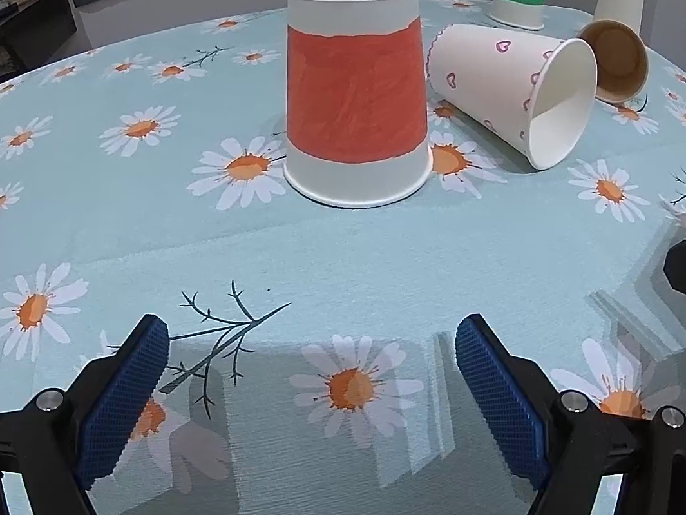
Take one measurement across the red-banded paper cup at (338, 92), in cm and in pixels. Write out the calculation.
Physical size ~ 5.9 cm
Edges: (286, 92), (426, 92)
Size in pixels = 426 - 286 = 140 px
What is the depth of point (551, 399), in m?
0.068
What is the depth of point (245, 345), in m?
0.134
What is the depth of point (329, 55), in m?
0.140
